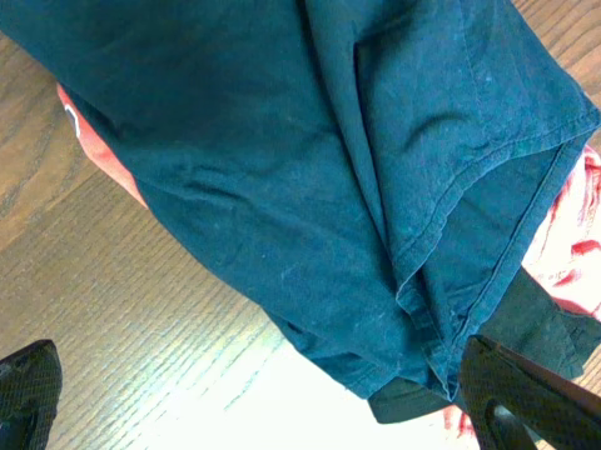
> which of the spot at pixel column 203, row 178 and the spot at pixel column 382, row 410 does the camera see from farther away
spot at pixel column 382, row 410
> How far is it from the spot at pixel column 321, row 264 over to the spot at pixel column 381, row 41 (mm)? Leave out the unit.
130
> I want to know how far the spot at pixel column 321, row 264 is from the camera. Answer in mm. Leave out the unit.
232
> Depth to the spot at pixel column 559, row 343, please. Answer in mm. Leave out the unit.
278
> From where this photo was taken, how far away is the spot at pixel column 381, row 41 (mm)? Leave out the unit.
233
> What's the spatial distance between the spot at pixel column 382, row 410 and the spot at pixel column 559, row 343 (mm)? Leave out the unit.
121
